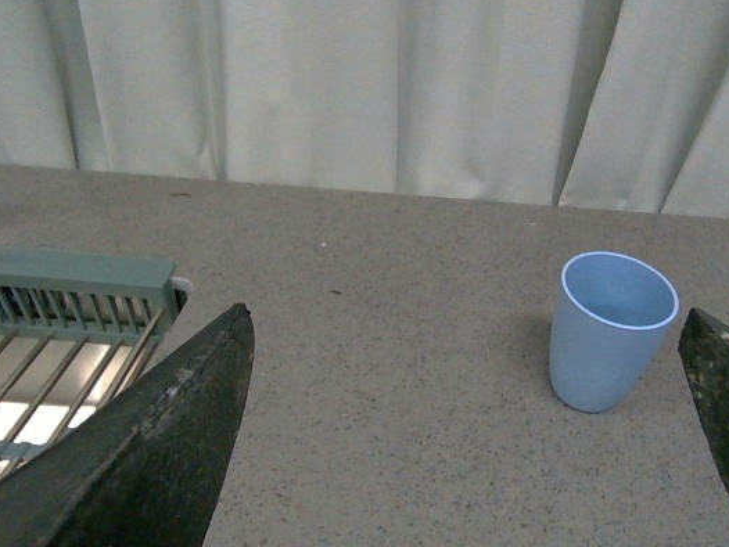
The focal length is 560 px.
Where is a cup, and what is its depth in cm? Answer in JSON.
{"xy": [611, 331], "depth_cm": 35.2}
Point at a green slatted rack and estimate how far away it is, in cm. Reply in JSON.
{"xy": [68, 297], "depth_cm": 50.3}
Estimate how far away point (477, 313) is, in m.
0.500
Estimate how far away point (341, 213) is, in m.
0.621
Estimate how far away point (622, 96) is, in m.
0.578
